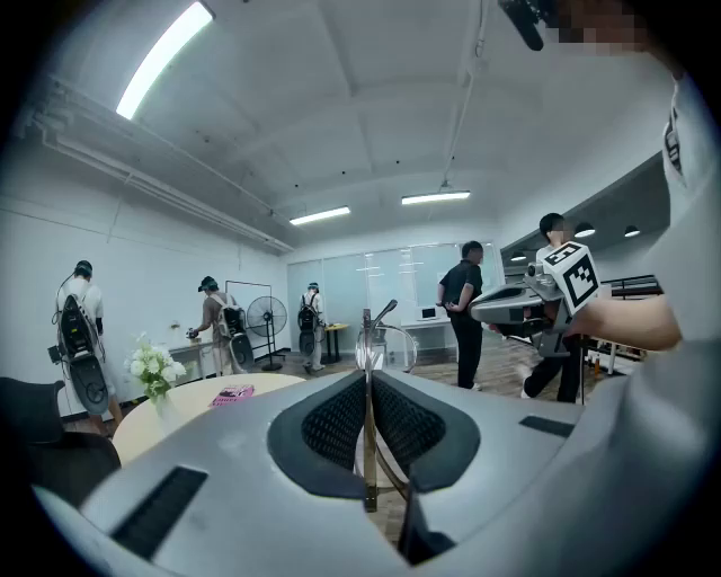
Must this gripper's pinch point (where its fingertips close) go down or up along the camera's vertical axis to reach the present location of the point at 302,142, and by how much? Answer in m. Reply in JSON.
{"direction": "up", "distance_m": 2.387}

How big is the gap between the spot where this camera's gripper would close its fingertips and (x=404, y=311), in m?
3.74

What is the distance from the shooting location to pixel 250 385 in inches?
29.24

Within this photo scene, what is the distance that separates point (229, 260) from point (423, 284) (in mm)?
4114

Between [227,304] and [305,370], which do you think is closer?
[227,304]

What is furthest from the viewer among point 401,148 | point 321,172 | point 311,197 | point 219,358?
point 311,197

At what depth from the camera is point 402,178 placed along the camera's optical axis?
299.3cm

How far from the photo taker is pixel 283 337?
412.5 cm

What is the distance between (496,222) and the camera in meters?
3.45

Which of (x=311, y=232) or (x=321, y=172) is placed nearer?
(x=321, y=172)

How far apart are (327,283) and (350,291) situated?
634mm

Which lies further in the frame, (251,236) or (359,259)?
(359,259)

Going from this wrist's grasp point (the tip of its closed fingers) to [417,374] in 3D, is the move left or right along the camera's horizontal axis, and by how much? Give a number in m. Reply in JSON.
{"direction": "right", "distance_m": 0.815}

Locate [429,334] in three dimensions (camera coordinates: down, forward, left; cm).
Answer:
(98.9, 346.4, -144.3)

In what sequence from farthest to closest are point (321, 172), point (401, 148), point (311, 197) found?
1. point (311, 197)
2. point (321, 172)
3. point (401, 148)

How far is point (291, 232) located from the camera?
177.48 inches

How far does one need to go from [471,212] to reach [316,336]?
176.00 inches

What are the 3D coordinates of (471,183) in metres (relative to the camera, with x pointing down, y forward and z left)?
(-2.334, 3.051, -2.409)

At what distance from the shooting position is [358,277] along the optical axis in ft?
13.06

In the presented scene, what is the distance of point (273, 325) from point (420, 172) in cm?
420.9

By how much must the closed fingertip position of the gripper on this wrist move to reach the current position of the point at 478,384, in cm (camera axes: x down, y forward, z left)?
(115.7, 161.6, -143.6)

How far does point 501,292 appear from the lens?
228 mm

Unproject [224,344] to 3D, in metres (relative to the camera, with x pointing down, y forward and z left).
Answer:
(0.700, 1.733, 1.718)

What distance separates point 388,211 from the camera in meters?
4.01

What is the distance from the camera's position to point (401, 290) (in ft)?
12.36

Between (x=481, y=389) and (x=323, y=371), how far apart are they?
242.2 centimetres

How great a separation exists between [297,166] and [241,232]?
5.467 feet
